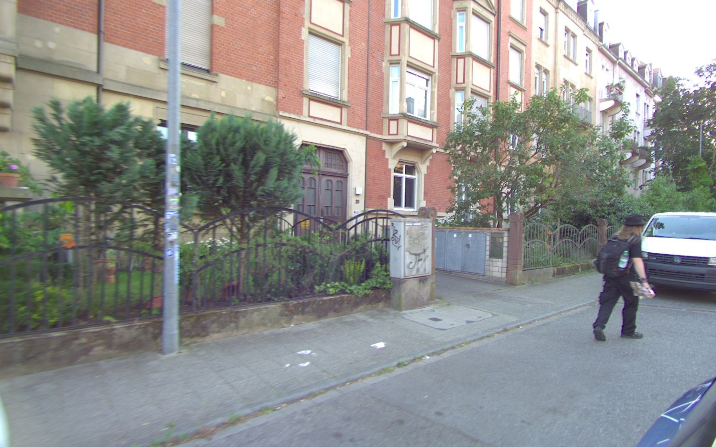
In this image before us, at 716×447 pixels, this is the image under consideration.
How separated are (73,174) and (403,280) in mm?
4631

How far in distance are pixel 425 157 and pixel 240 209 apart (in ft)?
40.1

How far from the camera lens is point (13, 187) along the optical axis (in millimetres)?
6195

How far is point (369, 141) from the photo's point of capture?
47.5 ft

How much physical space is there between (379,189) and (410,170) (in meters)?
2.67

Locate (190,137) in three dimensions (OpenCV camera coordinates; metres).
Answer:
(-2.22, -1.09, 5.18)

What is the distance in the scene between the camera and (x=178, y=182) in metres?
4.95

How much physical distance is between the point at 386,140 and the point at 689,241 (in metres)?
9.66

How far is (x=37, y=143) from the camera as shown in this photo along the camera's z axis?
4061 mm

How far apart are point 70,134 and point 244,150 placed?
71.7 inches

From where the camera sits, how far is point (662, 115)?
2822cm

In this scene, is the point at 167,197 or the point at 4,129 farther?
the point at 4,129

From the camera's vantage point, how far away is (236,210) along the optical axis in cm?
518

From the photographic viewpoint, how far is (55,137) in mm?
3955

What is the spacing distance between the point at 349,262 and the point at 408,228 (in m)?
1.17

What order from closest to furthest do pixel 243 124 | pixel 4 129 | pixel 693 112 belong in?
pixel 243 124 < pixel 4 129 < pixel 693 112

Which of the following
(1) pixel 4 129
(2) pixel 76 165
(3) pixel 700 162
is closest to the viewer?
(2) pixel 76 165

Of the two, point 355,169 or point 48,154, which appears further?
point 355,169

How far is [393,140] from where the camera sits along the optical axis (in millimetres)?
15122

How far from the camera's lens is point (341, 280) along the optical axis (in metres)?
6.34

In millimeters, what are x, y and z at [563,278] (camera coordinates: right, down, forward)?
(5708, 1477, 10794)

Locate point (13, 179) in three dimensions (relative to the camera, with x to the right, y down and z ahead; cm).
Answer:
(-542, -67, 618)

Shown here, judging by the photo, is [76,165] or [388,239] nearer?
[76,165]
